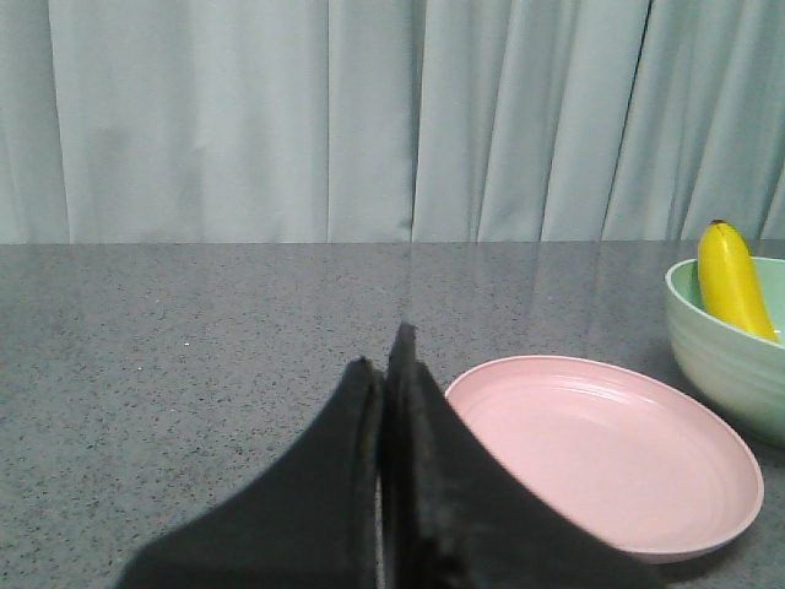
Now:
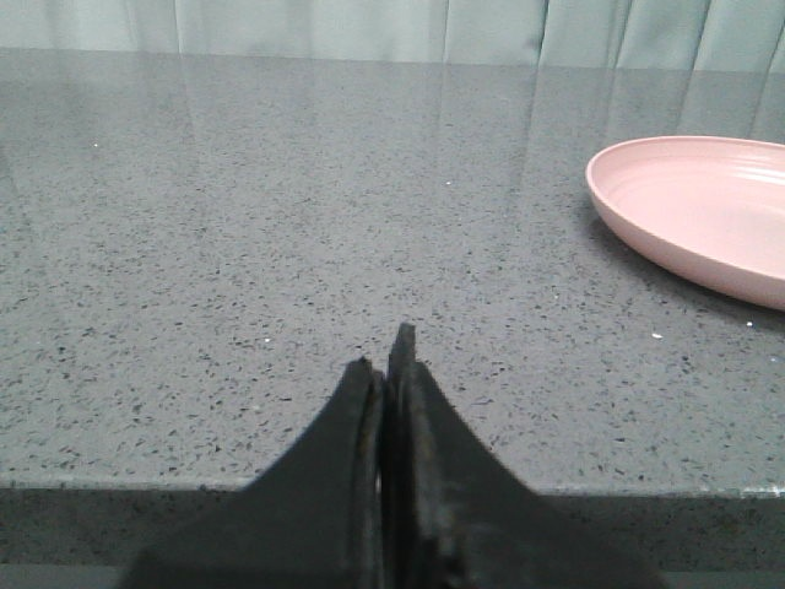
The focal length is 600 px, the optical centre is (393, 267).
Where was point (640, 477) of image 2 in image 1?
out of view
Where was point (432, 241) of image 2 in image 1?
hidden
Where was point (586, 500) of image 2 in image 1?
out of view
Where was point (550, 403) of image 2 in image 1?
out of view
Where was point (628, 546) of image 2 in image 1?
out of view
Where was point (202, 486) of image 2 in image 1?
out of view
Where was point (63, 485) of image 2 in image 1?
out of view
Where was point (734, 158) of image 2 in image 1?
[561, 372]
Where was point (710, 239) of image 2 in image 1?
[541, 470]
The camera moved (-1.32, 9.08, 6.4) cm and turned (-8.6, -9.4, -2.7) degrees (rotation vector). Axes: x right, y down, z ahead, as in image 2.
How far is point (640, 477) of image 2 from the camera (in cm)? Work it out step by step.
Same point in image 1: out of view, so can't triangulate
Estimated depth ≈ 18.2 cm
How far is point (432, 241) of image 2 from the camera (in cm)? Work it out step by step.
Same point in image 1: hidden, so can't triangulate
Estimated depth ≈ 31.6 cm
